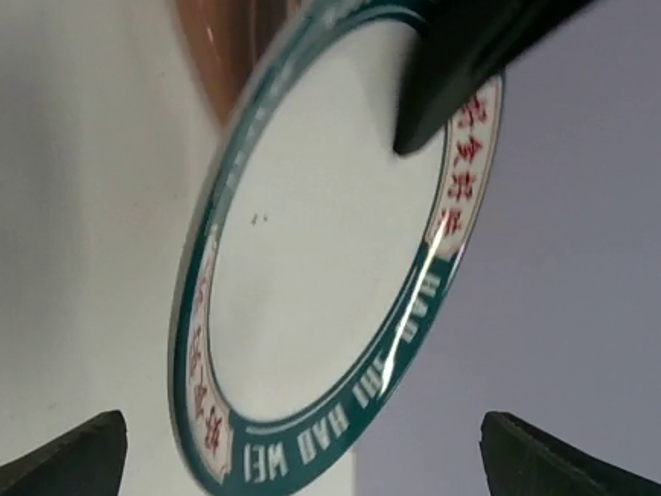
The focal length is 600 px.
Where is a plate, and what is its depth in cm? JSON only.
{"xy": [326, 244], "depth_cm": 23.2}
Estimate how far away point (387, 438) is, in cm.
77.4
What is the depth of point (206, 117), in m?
0.470
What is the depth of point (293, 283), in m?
0.225
